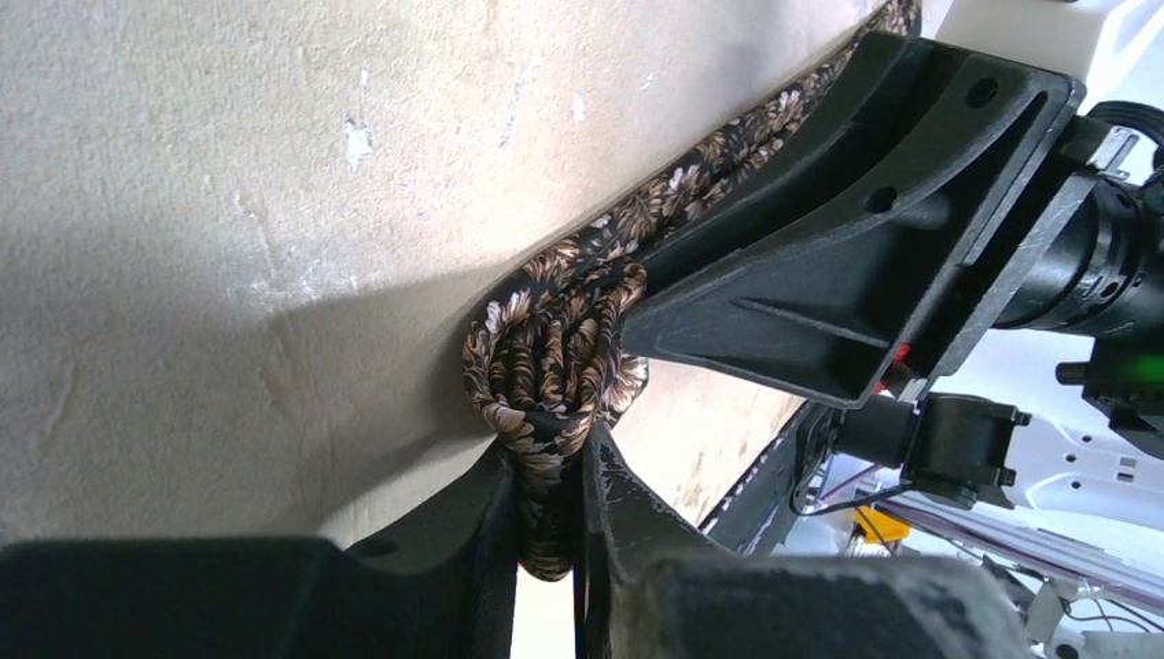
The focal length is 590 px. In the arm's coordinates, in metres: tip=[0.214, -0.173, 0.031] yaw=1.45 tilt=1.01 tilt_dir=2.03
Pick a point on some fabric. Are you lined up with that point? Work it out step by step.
Fabric: pixel (555, 380)
Spot straight below the gripper: (484, 405)
Offset right in the picture ≈ 0.001 m
Offset up in the picture ≈ 0.014 m
Picture right, in the arm's axes = (cos(yaw), sin(yaw)) = (cos(1.45), sin(1.45)) = (0.121, 0.993)
Picture up, in the arm's axes = (-sin(yaw), cos(yaw)) = (-0.993, 0.121)
Move = offset right × picture right + offset up × picture up = 0.001 × (0.121, 0.993) + 0.014 × (-0.993, 0.121) = (-0.014, 0.003) m
Target = tip + move = (0.214, -0.173) + (-0.014, 0.003) = (0.200, -0.170) m
Distance to move = √((-0.014)² + 0.003²) = 0.014 m
Lined up (within 0.02 m)? 0.014 < 0.02, so yes
